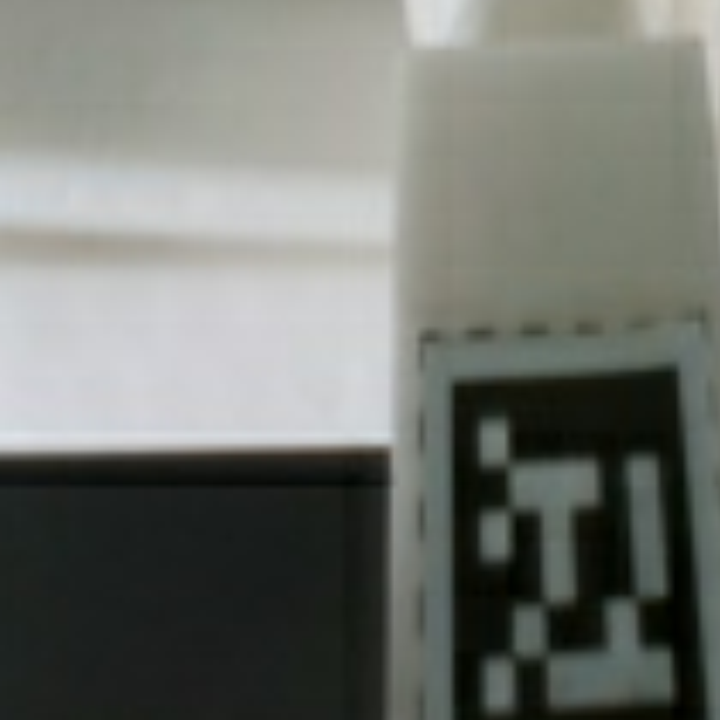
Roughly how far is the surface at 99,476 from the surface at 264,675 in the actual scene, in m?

Looks like 0.045 m.

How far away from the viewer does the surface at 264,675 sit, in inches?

Looks like 9.2 in.

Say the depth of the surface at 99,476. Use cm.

20.8 cm from the camera.

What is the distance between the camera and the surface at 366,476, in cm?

Somewhere near 20.9 cm.

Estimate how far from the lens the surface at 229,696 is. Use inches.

I'd estimate 9.3 in.

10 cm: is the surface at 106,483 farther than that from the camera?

Yes

